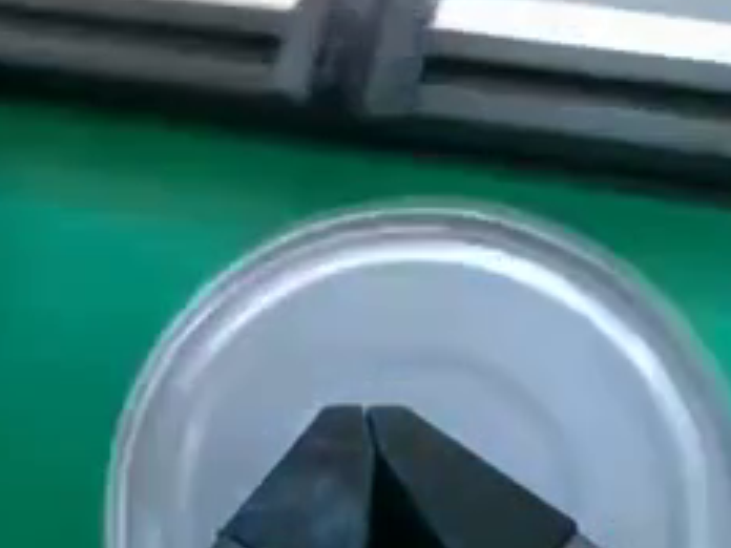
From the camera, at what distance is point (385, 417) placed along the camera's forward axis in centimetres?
10.3

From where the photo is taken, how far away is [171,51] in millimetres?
203

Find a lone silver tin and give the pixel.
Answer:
(540,392)

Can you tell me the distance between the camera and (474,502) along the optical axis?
0.082 m

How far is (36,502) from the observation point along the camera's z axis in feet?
0.562

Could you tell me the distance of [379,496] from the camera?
88 millimetres

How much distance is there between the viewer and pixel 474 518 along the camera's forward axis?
0.259 feet
